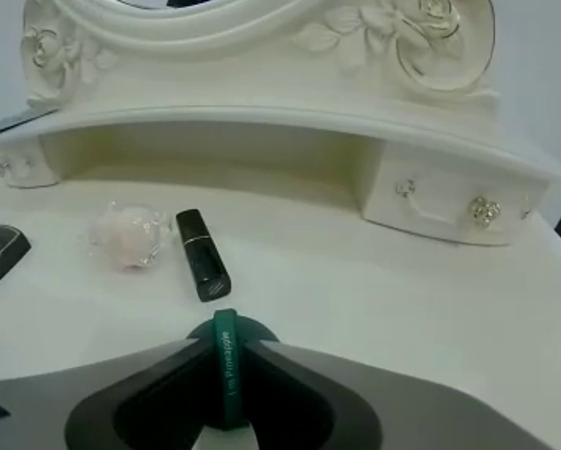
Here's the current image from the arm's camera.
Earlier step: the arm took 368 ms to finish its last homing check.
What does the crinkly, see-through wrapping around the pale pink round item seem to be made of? It seems to be made of clear plastic.
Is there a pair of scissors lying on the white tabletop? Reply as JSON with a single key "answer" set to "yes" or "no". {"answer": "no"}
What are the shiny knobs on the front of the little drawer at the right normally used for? They are used for pulling the drawer open.
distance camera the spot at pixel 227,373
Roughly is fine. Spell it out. Four inches.
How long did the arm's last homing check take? 368 ms
